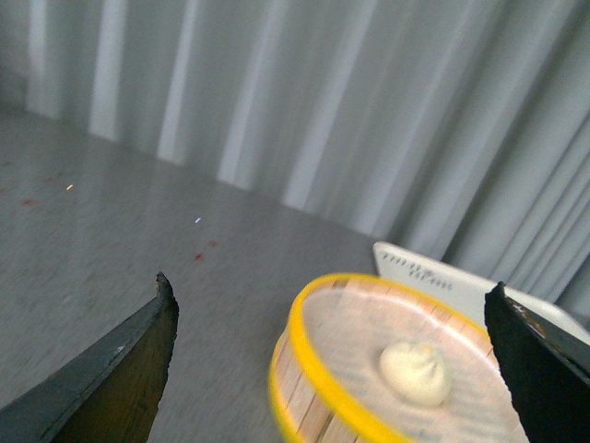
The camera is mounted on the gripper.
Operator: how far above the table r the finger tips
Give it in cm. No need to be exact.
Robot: The tips are 17cm up.
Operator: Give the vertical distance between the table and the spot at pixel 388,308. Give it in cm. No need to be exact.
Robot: It's 4cm up.
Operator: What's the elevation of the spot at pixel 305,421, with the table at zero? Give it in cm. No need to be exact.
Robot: Its height is 3cm.
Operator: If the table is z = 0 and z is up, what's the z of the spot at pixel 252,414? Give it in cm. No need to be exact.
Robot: Its height is 0cm.
